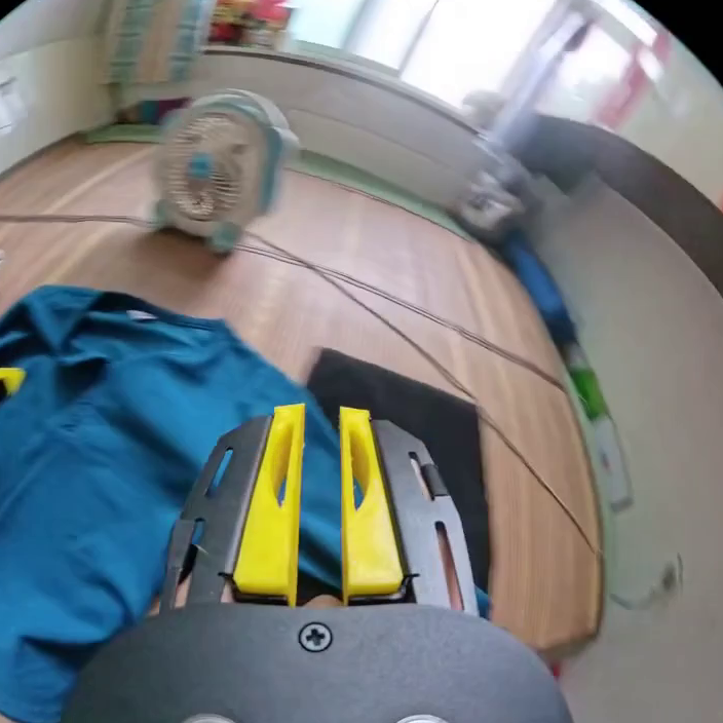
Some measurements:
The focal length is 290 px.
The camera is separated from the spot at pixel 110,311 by 32 cm.
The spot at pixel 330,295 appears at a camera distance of 53 cm.
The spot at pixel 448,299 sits 71 cm from the camera.
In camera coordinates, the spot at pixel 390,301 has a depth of 60 cm.
